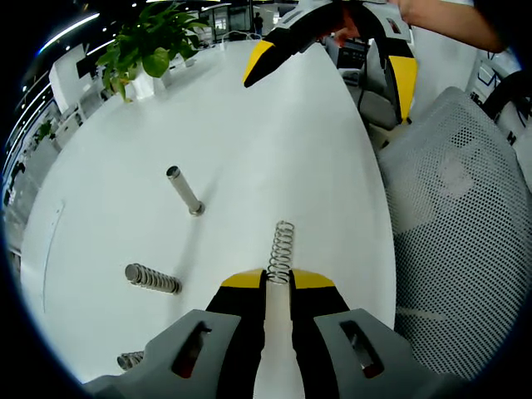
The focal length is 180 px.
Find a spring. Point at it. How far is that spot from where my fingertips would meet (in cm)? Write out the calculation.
Where the fingertips would meet: at (278, 278), depth ≈ 11.6 cm
Spring: at (283, 245), depth ≈ 14.7 cm
Forward = object depth - fingertip depth = 14.7 - 11.6 = 3.1 cm
Right of the fingertips ≈ 0.4 cm
Down from the fingertips ≈ -1.6 cm
Distance = √(forward² + right² + down²) = √(3.1² + 0.4² + (-1.6)²) = 3.5 cm
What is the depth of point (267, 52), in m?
0.118
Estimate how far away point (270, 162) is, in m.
0.203
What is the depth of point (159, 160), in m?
0.211
